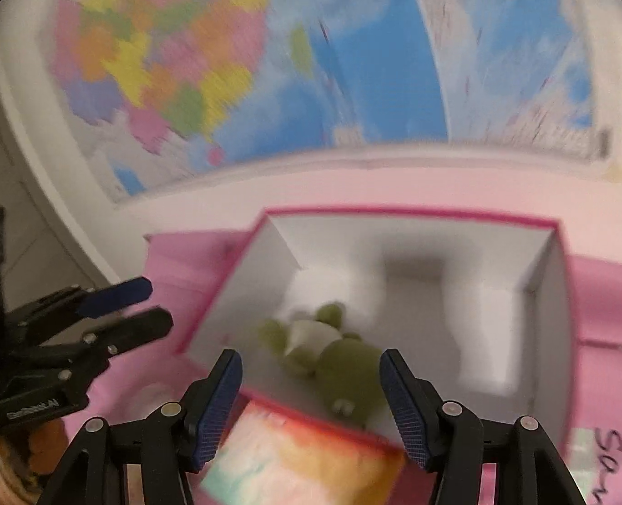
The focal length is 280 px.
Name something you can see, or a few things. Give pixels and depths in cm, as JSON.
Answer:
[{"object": "flat pack", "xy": [305, 471], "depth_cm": 13.4}, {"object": "frog", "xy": [327, 348], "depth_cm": 19.8}]

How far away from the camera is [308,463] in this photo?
138mm

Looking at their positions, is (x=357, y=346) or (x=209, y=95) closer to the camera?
(x=357, y=346)

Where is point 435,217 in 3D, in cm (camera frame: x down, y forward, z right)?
(-3.1, 21.5, 10.2)

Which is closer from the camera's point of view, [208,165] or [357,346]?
[357,346]

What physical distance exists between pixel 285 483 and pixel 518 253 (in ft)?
0.828

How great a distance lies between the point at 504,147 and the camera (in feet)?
0.588

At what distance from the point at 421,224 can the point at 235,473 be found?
0.242m

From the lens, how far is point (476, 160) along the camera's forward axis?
20.0 cm

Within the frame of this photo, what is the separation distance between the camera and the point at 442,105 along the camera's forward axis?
0.185m

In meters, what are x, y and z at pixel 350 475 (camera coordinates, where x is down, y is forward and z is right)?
(0.131, 0.126, 0.024)

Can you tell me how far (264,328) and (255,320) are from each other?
0.225 feet

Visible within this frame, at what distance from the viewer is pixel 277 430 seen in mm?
163

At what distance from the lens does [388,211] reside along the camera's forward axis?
0.762ft

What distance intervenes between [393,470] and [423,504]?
0.195ft

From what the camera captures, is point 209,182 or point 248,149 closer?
point 248,149

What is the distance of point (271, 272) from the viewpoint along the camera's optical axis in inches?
12.07

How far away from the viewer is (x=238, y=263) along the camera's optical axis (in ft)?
0.862
